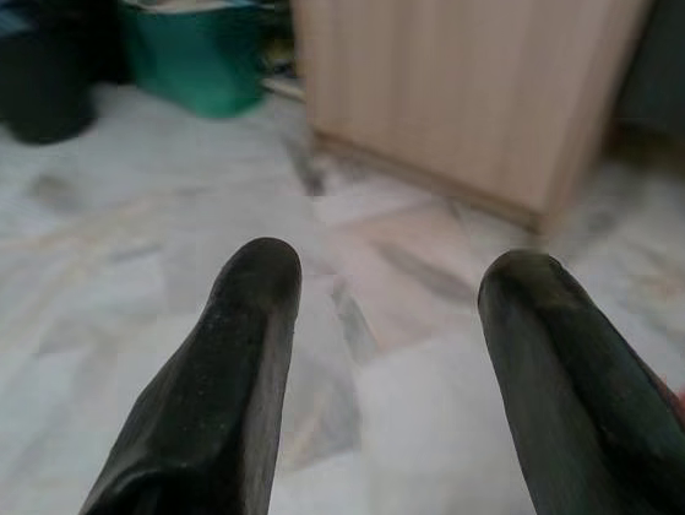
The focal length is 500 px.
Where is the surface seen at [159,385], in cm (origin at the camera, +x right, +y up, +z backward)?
(-2.3, -1.6, -6.3)

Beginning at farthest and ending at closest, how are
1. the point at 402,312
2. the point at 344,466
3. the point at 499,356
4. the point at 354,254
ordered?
the point at 354,254
the point at 402,312
the point at 344,466
the point at 499,356

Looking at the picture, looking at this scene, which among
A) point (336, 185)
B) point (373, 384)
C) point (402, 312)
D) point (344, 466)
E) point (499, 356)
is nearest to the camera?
point (499, 356)

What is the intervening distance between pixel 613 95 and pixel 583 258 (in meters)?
0.300

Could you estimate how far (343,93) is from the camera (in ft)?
3.319

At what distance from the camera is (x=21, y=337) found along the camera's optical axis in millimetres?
869

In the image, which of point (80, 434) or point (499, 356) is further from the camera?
point (80, 434)

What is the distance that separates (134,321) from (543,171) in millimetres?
761

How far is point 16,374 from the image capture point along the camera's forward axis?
32.51 inches

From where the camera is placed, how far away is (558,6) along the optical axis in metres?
0.687

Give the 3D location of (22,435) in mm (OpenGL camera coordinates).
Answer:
(-483, -269, -760)

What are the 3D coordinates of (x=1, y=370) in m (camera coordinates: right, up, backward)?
(-0.562, -0.187, -0.831)

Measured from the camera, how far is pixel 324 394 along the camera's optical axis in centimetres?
77.3

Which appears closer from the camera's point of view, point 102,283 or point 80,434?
point 80,434

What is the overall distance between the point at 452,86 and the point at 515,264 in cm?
83.0

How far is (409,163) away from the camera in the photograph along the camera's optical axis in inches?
40.48

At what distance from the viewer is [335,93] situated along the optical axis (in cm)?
102.5

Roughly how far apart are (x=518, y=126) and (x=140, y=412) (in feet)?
2.846

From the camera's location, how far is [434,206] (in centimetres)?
106.1

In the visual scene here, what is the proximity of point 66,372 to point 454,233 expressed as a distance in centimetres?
73.9

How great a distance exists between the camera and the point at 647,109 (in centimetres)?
84.8

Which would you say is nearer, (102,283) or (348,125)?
(102,283)
